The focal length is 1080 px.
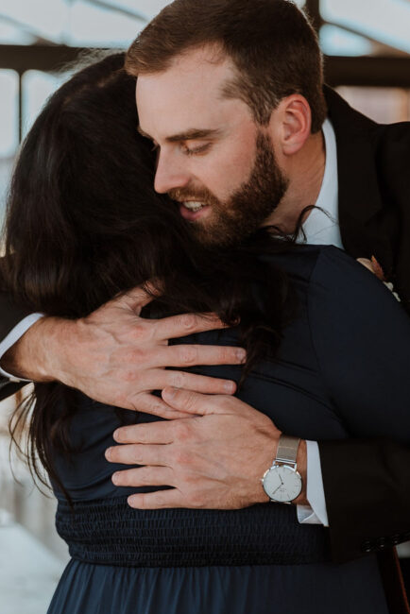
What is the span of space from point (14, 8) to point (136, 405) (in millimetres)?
9273

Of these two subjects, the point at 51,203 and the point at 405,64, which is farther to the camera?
the point at 405,64

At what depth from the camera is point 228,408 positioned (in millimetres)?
1356

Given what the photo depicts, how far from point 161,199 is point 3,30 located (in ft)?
30.0

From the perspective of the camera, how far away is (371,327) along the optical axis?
1.32 meters

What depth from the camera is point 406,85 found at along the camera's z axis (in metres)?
10.6

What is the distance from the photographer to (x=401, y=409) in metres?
1.38

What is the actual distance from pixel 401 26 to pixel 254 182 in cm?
948

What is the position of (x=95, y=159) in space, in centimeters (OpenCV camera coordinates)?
(-14, -20, 145)

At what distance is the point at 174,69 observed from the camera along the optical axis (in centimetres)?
148

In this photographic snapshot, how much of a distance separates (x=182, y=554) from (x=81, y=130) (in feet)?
1.88

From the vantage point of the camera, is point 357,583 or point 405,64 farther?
point 405,64

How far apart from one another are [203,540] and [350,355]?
11.4 inches

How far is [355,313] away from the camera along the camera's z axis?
131cm

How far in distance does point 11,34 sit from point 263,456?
9328 millimetres

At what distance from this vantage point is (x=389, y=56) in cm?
1048

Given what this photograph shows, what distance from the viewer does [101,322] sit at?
1464 mm

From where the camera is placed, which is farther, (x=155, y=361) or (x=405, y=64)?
(x=405, y=64)

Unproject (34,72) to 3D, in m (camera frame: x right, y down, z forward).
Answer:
(-1.58, -2.17, 10.18)

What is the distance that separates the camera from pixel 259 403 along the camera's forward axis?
1372mm

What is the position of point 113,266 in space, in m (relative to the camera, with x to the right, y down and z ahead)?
(-0.12, -0.05, 1.41)
